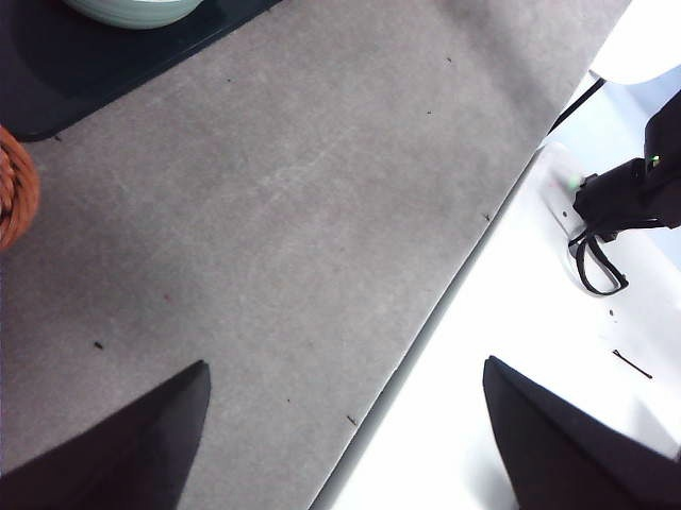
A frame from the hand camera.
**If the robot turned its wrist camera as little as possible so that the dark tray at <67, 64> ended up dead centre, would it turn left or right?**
left

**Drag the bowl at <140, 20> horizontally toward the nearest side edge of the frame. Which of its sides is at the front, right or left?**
left

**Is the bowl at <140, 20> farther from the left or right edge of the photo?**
right

